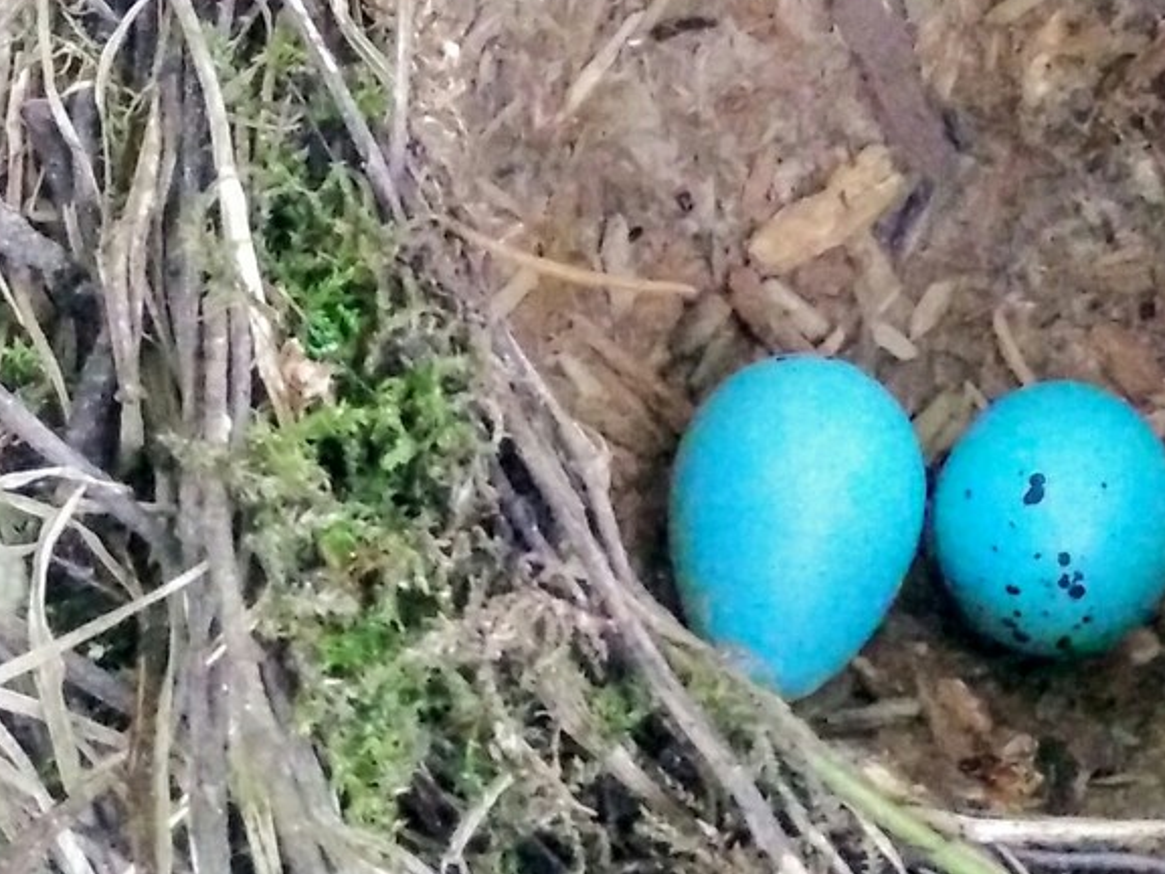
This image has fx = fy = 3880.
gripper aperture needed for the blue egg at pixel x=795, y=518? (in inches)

0.8 in

